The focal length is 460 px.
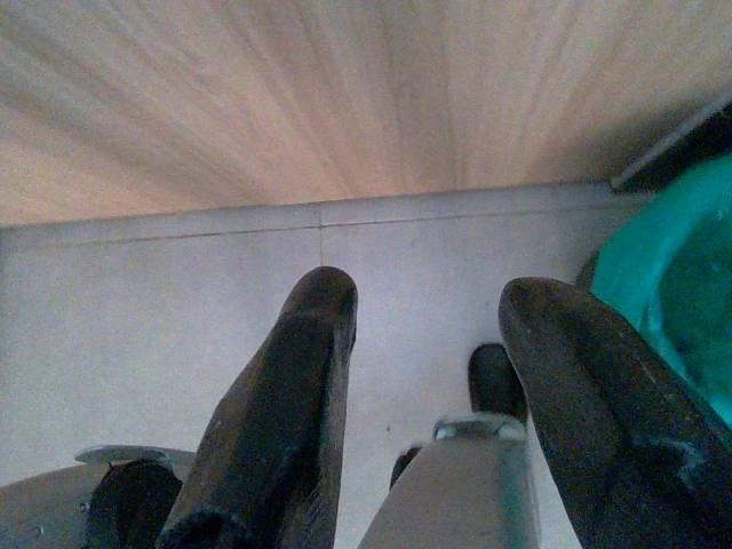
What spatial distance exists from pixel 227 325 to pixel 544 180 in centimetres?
47.9

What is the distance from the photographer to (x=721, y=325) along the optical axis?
0.396 metres

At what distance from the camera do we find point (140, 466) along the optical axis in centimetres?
31.9

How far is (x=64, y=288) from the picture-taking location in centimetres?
72.1

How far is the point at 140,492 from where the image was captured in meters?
0.305

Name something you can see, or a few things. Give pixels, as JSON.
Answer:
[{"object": "teal bin", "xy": [674, 286]}]

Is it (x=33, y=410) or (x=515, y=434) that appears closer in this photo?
(x=515, y=434)

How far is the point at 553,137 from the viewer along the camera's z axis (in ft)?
1.397

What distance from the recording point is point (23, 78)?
29.6 centimetres

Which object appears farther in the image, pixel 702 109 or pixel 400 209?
pixel 400 209

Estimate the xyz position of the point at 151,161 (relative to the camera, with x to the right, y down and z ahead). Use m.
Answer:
(-0.212, -0.104, 0.453)

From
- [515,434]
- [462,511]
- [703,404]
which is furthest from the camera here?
[515,434]

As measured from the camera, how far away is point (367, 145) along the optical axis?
43.3 centimetres

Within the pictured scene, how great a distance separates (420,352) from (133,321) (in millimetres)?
434

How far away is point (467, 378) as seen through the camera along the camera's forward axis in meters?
0.611

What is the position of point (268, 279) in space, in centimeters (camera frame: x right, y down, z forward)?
(-14.3, 1.8, 66.9)

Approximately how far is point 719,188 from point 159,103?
1.316ft

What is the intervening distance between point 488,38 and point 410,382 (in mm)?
458
